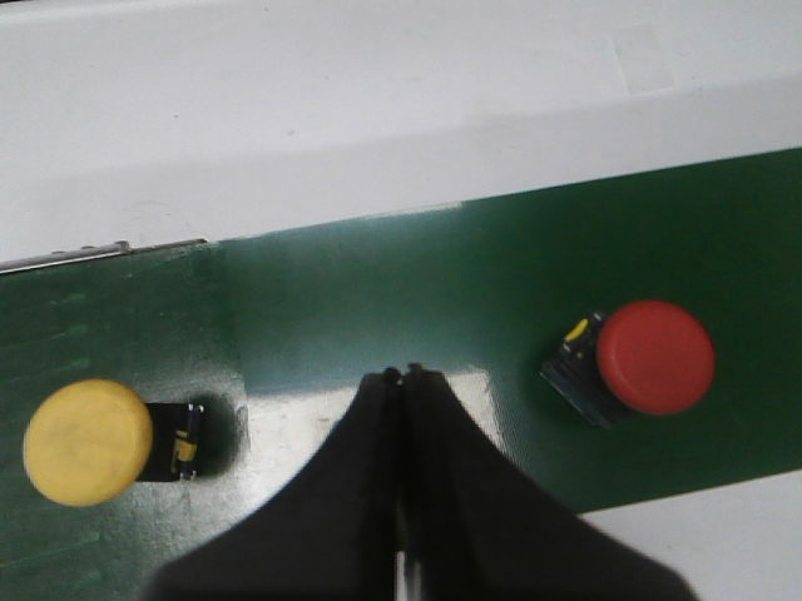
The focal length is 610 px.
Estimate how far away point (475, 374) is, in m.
0.273
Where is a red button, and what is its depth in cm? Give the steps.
Position in the image: (656, 357)
Edges: (598, 357), (713, 357)
Span in the image = 713 - 598 = 115 px
Physical span ≈ 3.9 cm
Depth = focal length * physical span / span in the image = 610 * 3.9 / 115 = 20.7 cm
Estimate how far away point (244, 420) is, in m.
0.265
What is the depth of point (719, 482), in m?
0.264
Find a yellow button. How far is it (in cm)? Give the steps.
Position in the image: (88, 443)
Edges: (88, 380), (88, 505)
Span in the image = 505 - 380 = 125 px
Physical span ≈ 4.1 cm
Depth = focal length * physical span / span in the image = 610 * 4.1 / 125 = 20.0 cm
